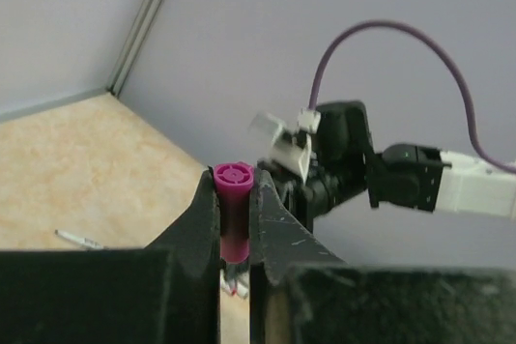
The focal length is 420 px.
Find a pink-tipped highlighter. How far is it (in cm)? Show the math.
Position in the image: (231, 173)
Opposite edges: (233, 163), (233, 263)
Apparent span = 263 - 163 = 100 px
True span ~ 3.2 cm
Distance from the camera = focal length * true span / apparent span = 420 * 3.2 / 100 = 13.4 cm
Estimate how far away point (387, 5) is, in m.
0.75
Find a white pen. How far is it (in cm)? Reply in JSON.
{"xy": [66, 236], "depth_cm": 56.7}
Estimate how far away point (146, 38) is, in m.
0.94
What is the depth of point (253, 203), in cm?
11.5
